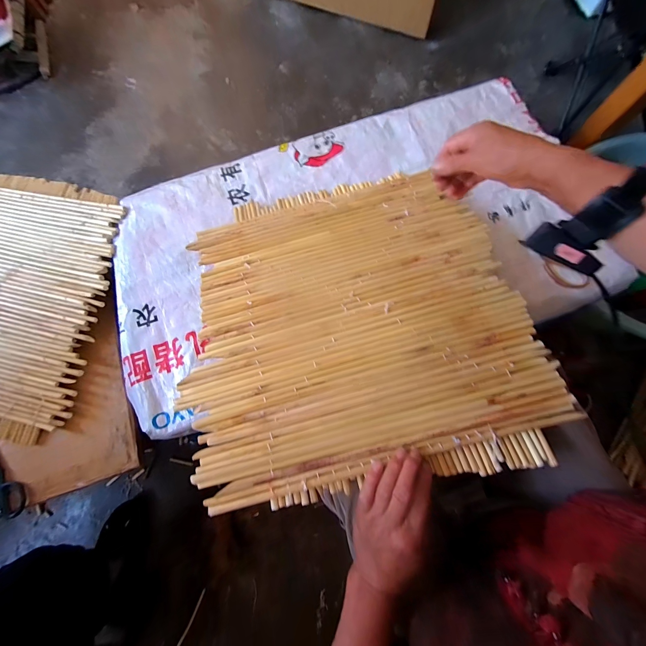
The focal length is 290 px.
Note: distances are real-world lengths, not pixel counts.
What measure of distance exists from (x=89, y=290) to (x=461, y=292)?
63.4 centimetres

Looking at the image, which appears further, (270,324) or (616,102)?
(616,102)

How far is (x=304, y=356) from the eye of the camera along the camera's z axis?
38.4 centimetres

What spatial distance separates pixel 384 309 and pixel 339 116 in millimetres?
810

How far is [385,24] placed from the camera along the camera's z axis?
0.937 meters

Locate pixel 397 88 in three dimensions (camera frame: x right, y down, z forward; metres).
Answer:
(0.240, -0.753, 0.917)

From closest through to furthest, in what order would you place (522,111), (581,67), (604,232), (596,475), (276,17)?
(604,232), (596,475), (522,111), (581,67), (276,17)

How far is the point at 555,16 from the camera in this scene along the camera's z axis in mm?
951

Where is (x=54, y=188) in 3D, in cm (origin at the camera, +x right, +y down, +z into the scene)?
(-54.2, -27.1, 57.7)

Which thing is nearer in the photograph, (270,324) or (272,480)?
(272,480)

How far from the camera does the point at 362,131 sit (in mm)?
551

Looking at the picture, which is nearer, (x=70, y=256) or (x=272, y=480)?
(x=272, y=480)

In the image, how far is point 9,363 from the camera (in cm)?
52.1

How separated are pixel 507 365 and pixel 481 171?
23.1cm

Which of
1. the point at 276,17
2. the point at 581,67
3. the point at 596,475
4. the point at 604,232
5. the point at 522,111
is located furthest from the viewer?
the point at 276,17

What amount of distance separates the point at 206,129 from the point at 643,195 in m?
1.055

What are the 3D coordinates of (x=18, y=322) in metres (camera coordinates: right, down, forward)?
(-0.565, -0.001, 0.530)

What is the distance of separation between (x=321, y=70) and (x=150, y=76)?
58.1cm

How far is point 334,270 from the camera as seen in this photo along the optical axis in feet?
1.429

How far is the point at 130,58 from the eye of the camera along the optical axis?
0.980 metres

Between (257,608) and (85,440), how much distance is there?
522mm

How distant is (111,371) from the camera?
545 millimetres

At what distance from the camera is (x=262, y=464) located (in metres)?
0.328
